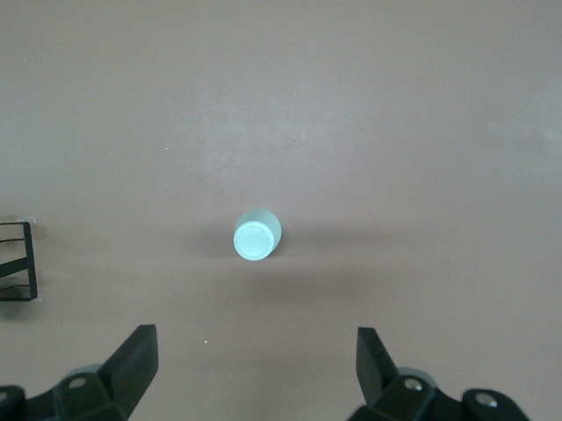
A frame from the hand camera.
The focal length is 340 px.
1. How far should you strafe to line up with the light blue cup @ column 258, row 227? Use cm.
It's 2.0 cm to the left.
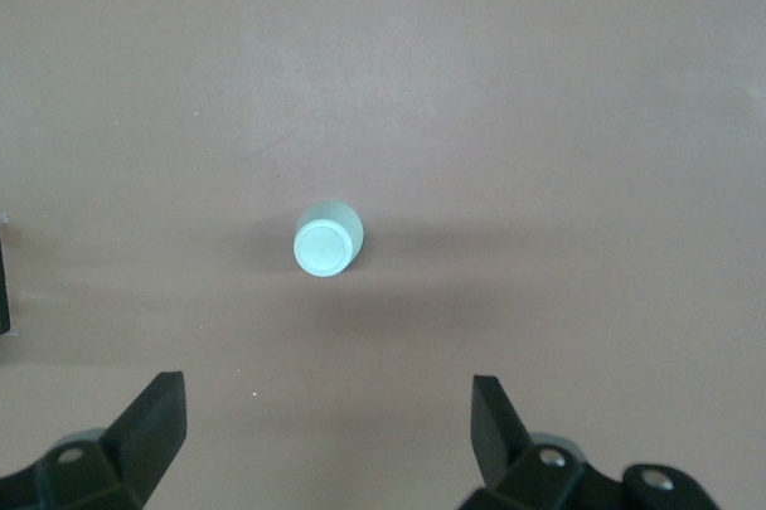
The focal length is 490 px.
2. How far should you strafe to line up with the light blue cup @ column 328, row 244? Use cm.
It's 2.2 cm to the left.
